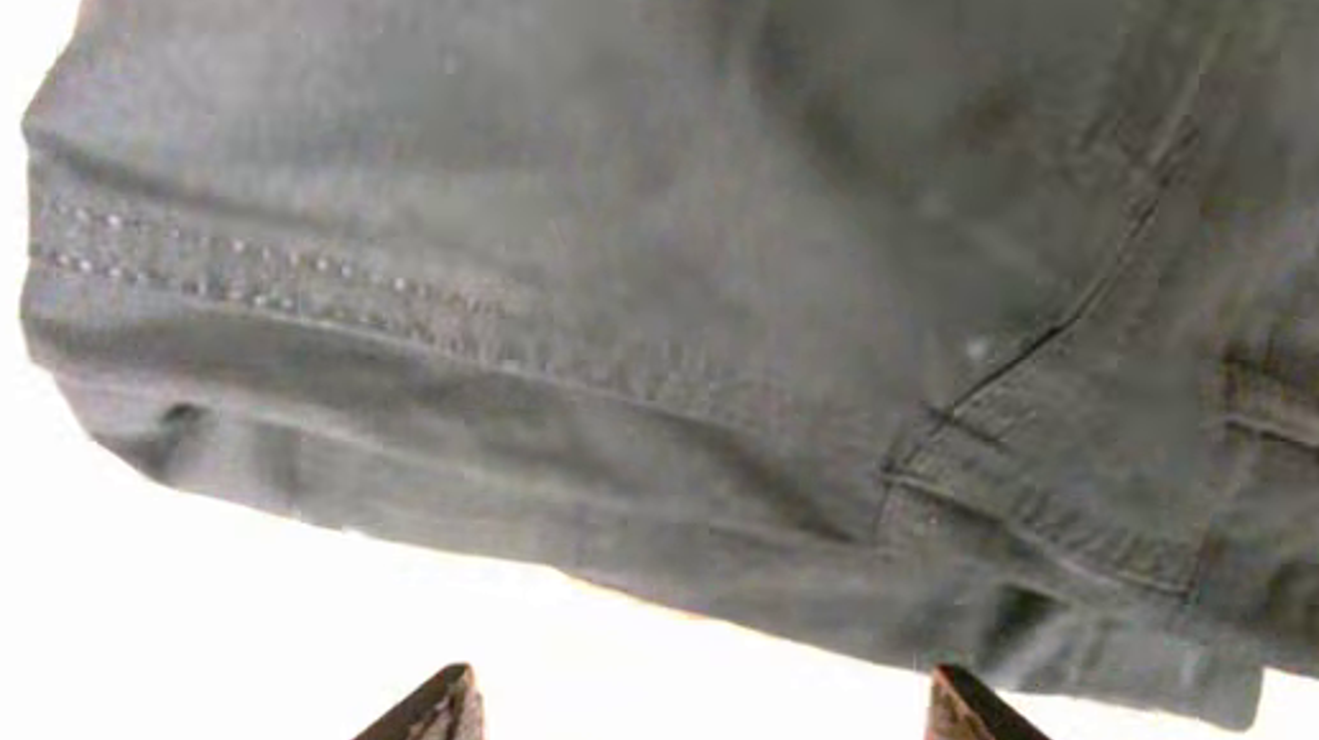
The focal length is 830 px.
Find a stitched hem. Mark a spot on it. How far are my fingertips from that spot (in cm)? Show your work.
Where the fingertips would meet: at (703, 705), depth ≈ 9.5 cm
Stitched hem: at (279, 287), depth ≈ 15.0 cm
Ahead = object depth - fingertip depth = 15.0 - 9.5 = 5.5 cm
Right of the fingertips ≈ -7.8 cm
Down from the fingertips ≈ -5.7 cm
Distance = sqrt(ahead^2 + right^2 + down^2) = sqrt(5.5^2 + (-7.8)^2 + (-5.7)^2) = 11.1 cm
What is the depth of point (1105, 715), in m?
0.281
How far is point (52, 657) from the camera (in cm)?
17.5
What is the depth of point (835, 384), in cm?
18.9
